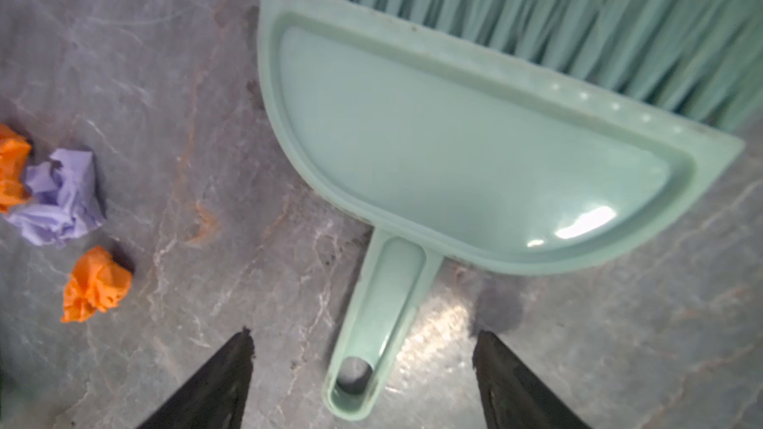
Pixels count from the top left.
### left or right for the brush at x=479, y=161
Relative to my fingers, the brush at x=479, y=161 is on my right.

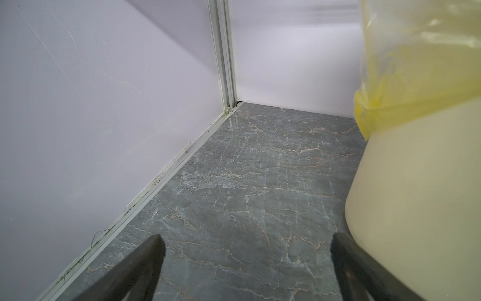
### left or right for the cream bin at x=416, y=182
Relative to my fingers, the cream bin at x=416, y=182 is on my right.

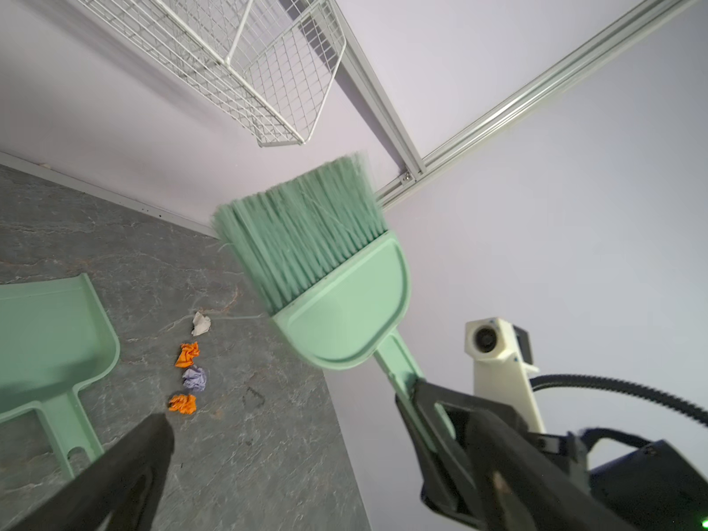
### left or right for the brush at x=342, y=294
Relative to my fingers, the brush at x=342, y=294 is on my right.

